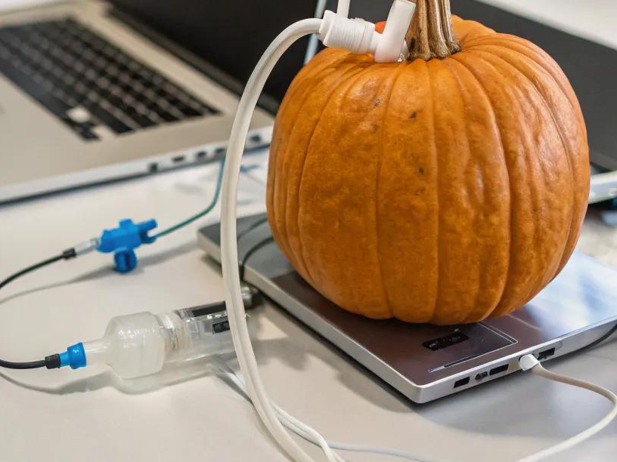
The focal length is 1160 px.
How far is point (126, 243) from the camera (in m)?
0.837
